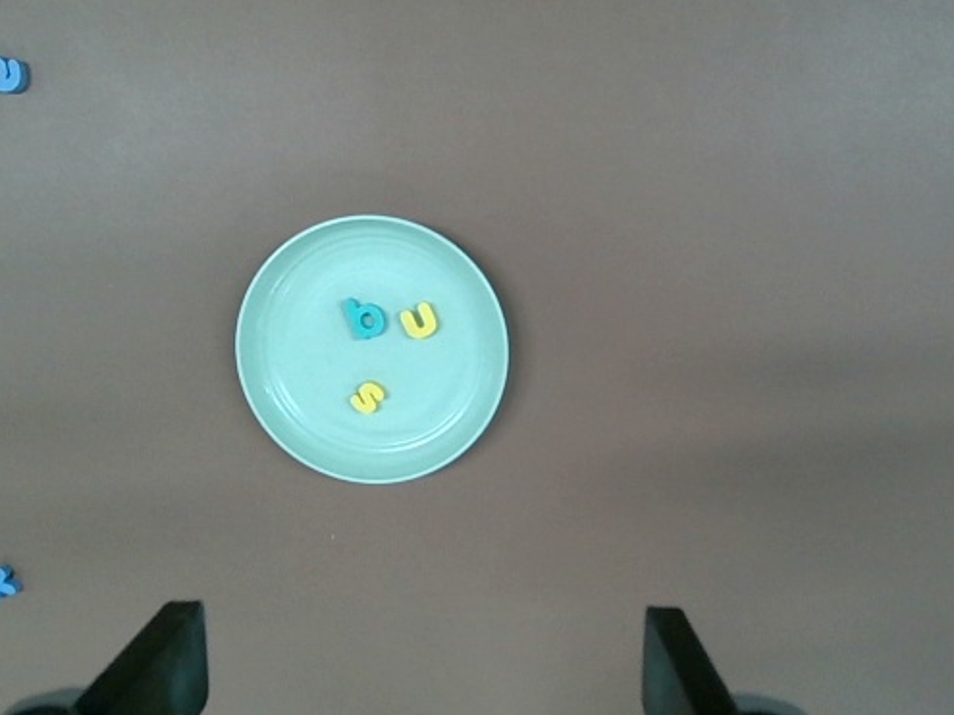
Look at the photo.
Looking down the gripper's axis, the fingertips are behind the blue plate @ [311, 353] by 402 mm.
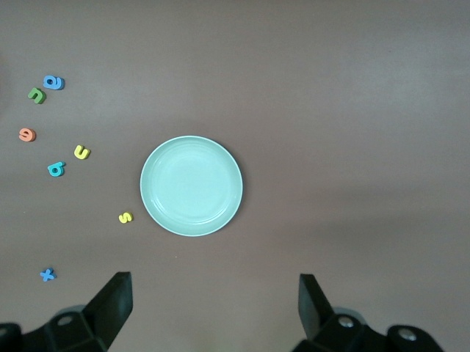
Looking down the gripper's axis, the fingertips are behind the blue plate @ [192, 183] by 407 mm.
